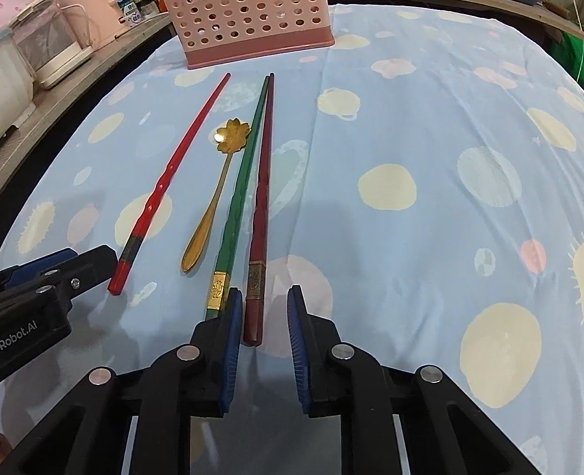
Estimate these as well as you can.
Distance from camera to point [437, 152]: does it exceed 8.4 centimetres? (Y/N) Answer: Y.
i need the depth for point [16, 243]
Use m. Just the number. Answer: 0.20
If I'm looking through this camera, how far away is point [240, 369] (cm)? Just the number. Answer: 12
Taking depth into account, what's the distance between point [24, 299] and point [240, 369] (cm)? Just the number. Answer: 9
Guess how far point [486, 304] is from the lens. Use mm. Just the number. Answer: 111
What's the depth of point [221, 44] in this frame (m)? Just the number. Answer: 0.28
